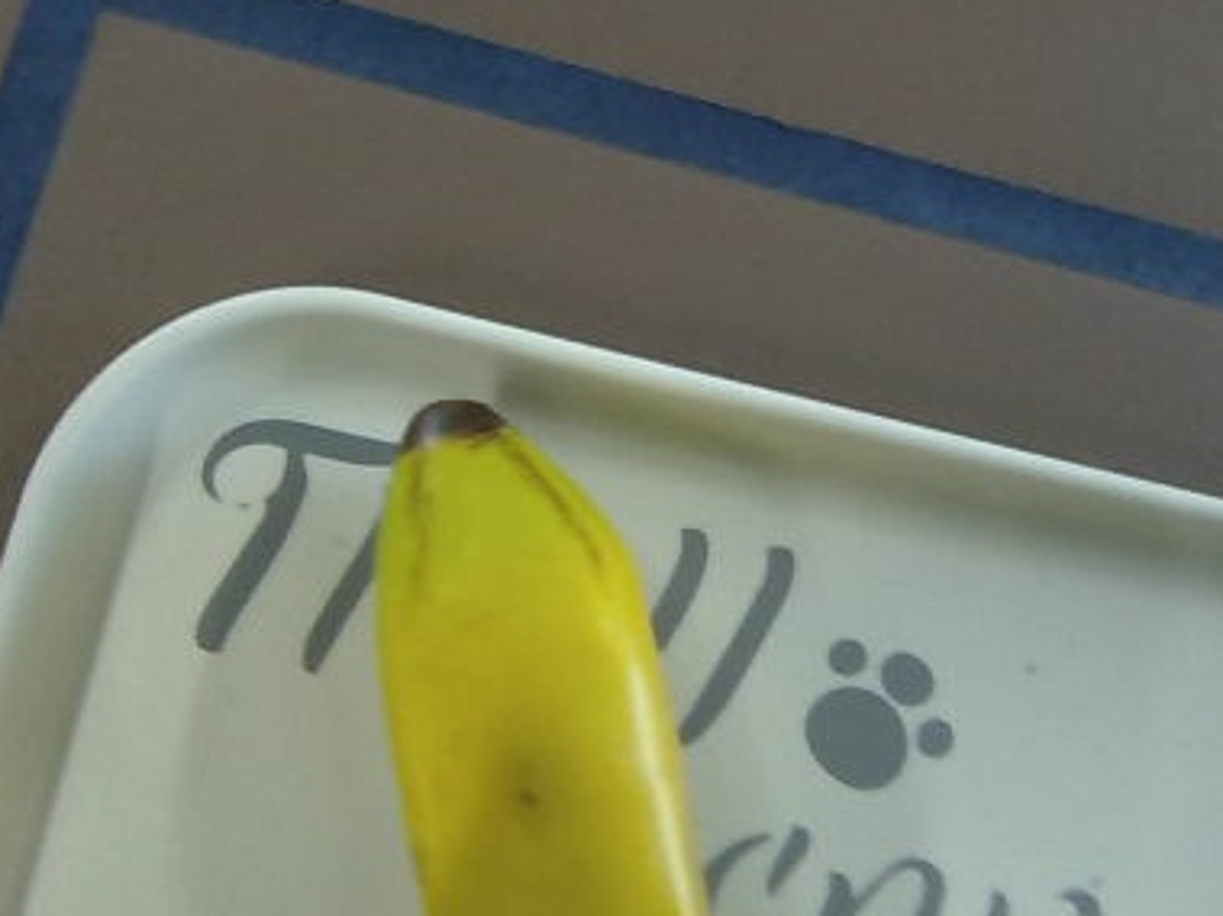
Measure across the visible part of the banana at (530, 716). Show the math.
Physical size ≈ 3.1 cm
Endpoints: (391, 741), (664, 693)
Size in pixels = √((664 - 391)² + (741 - 693)²) = 277 px
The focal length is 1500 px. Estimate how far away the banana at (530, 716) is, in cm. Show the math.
Distance = focal length × physical size / size in pixels = 1500 × 3.1 / 277 = 16.8 cm
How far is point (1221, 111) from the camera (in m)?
0.216
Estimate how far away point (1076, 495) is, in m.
0.201
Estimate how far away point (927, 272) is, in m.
0.208
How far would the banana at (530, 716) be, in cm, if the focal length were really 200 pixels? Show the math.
Distance = focal length × physical size / size in pixels = 200 × 3.1 / 277 = 2.2 cm
